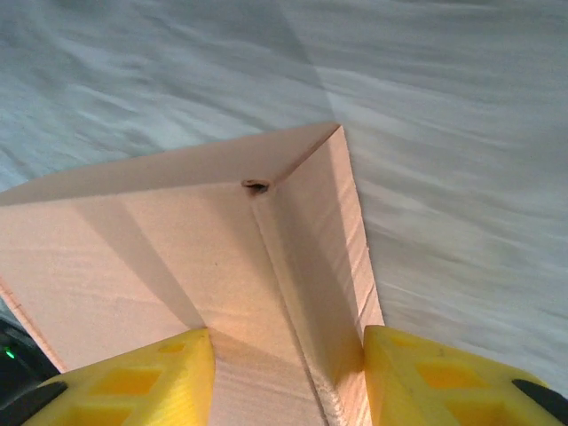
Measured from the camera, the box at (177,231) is 7.9 cm away.
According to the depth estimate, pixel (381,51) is 7.8 cm from the camera.
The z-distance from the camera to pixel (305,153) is 7.4 cm.
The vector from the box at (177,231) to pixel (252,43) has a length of 5.2 cm.
